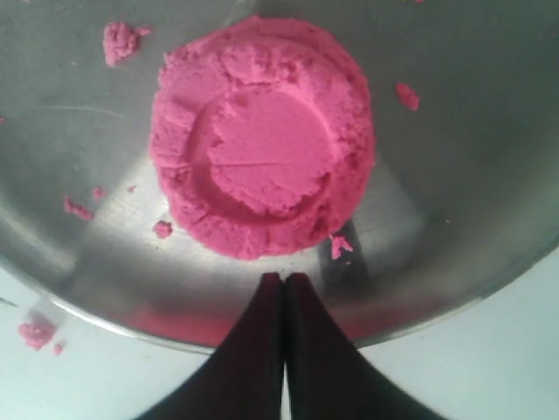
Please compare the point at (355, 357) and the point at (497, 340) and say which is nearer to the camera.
point at (355, 357)
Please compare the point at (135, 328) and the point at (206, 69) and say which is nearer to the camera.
point at (206, 69)
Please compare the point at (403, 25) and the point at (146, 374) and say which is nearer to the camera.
point at (403, 25)
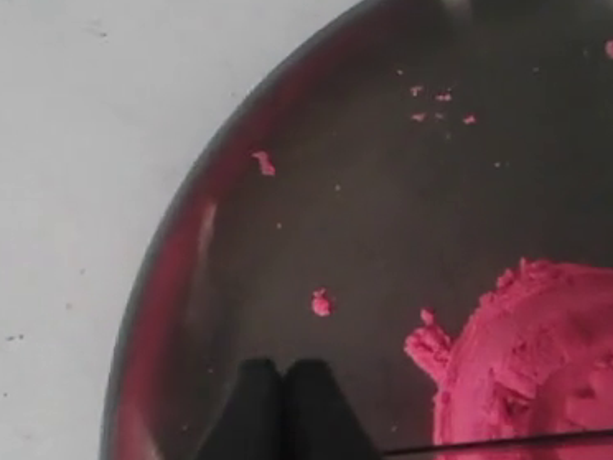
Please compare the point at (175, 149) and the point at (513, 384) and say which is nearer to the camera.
point at (513, 384)
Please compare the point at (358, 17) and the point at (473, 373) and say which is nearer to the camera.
point at (473, 373)
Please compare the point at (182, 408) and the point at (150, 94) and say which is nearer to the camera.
point at (182, 408)
